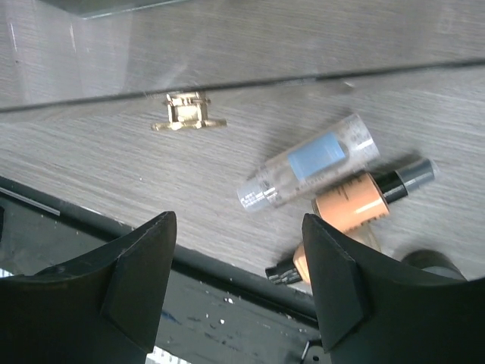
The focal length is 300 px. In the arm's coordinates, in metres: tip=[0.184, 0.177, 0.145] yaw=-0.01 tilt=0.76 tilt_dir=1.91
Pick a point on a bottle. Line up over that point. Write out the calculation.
Bottle: pixel (306, 173)
Spot straight below the gripper: (276, 185)
Gap right in the picture: about 0.023 m
Gap up in the picture: about 0.011 m
Picture right, in the arm's axes = (cos(yaw), sin(yaw)) = (cos(-0.01), sin(-0.01)) = (1.000, -0.010)
Picture up, in the arm's axes = (-sin(yaw), cos(yaw)) = (0.010, 1.000)
Move = gap right * picture right + gap up * picture up = 0.023 * (1.000, -0.010) + 0.011 * (0.010, 1.000) = (0.023, 0.011) m
New position = tip + move = (0.184, 0.177) + (0.023, 0.011) = (0.207, 0.188) m
Distance to move = sqrt(0.023^2 + 0.011^2) = 0.025 m
Lined up already (within 0.02 m)? 0.025 >= 0.02, so no
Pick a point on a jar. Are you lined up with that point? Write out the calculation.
Jar: pixel (432, 262)
Spot straight below the gripper: (276, 185)
Gap right in the picture: about 0.124 m
Gap up in the picture: about -0.058 m
Picture right, in the arm's axes = (cos(yaw), sin(yaw)) = (cos(-0.01), sin(-0.01)) = (1.000, -0.010)
Picture up, in the arm's axes = (-sin(yaw), cos(yaw)) = (0.010, 1.000)
Move = gap right * picture right + gap up * picture up = 0.124 * (1.000, -0.010) + (-0.058) * (0.010, 1.000) = (0.123, -0.059) m
New position = tip + move = (0.184, 0.177) + (0.123, -0.059) = (0.307, 0.118) m
Distance to move = sqrt(0.123^2 + (-0.059)^2) = 0.136 m
Lined up (within 0.02 m)? 0.136 >= 0.02, so no
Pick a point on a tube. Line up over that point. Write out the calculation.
Tube: pixel (364, 199)
Spot straight below the gripper: (276, 185)
Gap right in the picture: about 0.067 m
Gap up in the picture: about -0.007 m
Picture right, in the arm's axes = (cos(yaw), sin(yaw)) = (cos(-0.01), sin(-0.01)) = (1.000, -0.010)
Picture up, in the arm's axes = (-sin(yaw), cos(yaw)) = (0.010, 1.000)
Move = gap right * picture right + gap up * picture up = 0.067 * (1.000, -0.010) + (-0.007) * (0.010, 1.000) = (0.067, -0.008) m
New position = tip + move = (0.184, 0.177) + (0.067, -0.008) = (0.251, 0.169) m
Distance to move = sqrt(0.067^2 + (-0.008)^2) = 0.067 m
Lined up already (within 0.02 m)? 0.067 >= 0.02, so no
